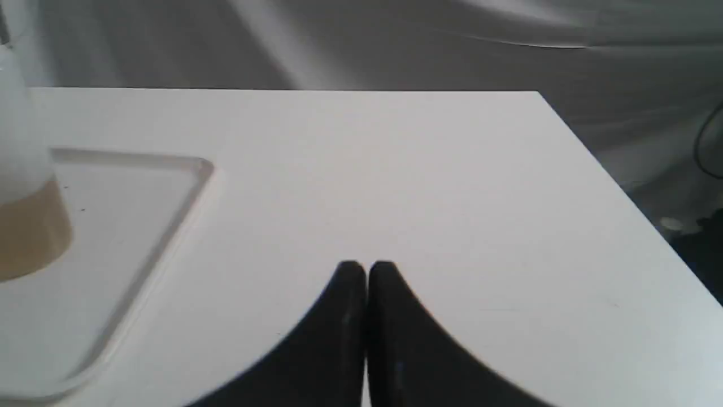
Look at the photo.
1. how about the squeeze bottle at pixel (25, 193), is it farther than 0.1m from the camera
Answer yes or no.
Yes.
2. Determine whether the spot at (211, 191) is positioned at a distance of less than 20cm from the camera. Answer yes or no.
No.
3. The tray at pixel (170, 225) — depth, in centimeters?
38.3cm.
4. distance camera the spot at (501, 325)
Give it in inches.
12.2in.
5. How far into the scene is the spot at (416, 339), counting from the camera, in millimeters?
80mm.
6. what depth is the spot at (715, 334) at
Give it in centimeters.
30.9cm.
